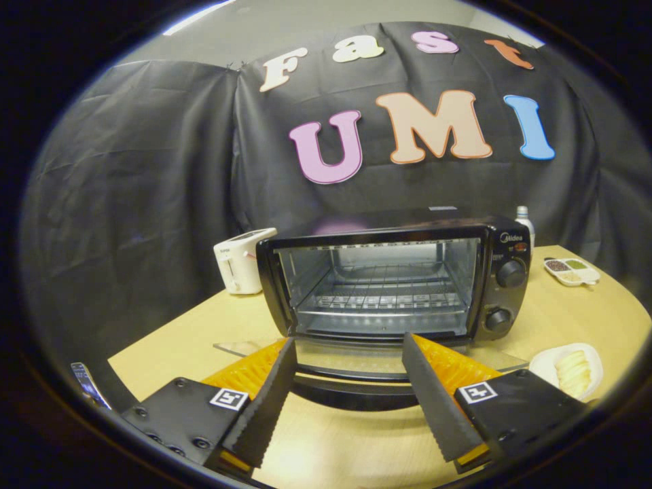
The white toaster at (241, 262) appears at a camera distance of 0.540 m.
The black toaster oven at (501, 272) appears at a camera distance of 0.186 m.
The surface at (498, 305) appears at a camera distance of 0.198 m.
